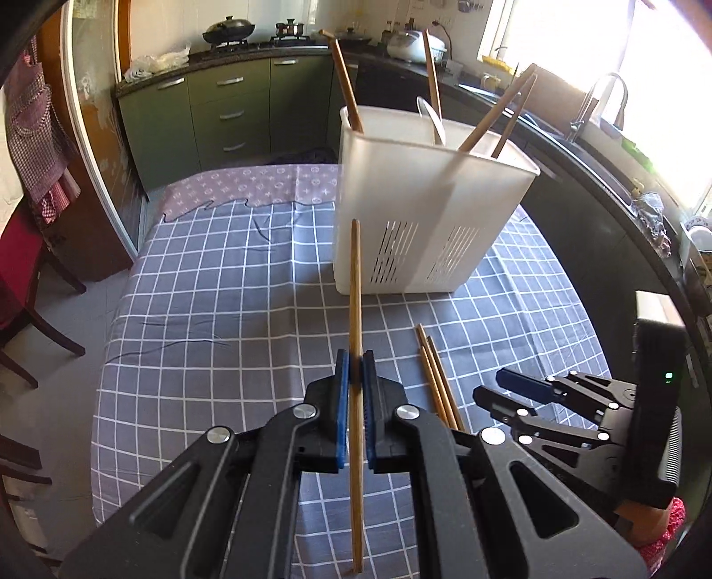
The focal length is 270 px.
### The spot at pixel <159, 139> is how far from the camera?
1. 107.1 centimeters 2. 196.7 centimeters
1.

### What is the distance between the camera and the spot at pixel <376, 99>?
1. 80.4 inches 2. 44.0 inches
2.

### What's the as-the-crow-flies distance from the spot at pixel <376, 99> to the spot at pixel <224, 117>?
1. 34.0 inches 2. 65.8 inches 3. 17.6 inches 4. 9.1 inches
1.

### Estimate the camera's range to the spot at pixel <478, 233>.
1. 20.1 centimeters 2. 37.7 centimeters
1.

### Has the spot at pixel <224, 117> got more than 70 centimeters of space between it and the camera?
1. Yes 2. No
1.

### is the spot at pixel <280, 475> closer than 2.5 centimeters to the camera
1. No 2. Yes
1.

